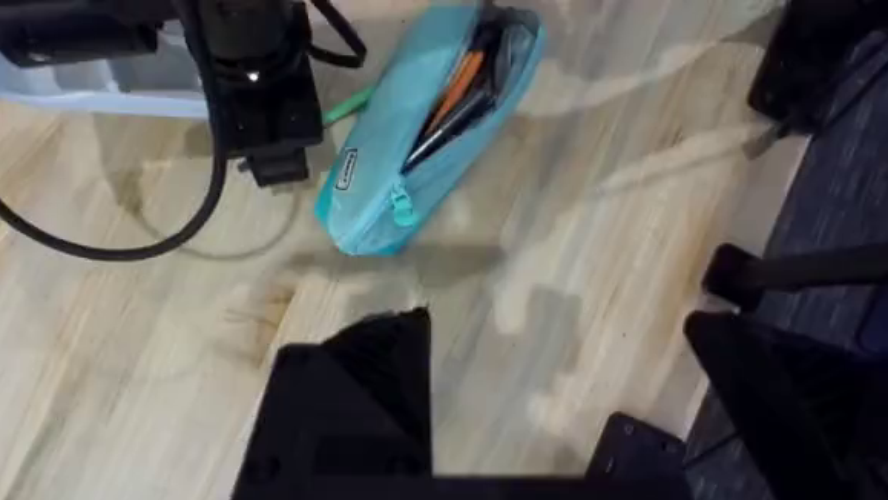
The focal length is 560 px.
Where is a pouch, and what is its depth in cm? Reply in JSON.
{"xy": [381, 198], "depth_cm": 38.8}
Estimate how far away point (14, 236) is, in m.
0.45
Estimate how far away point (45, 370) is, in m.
0.45
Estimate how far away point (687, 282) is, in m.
0.49
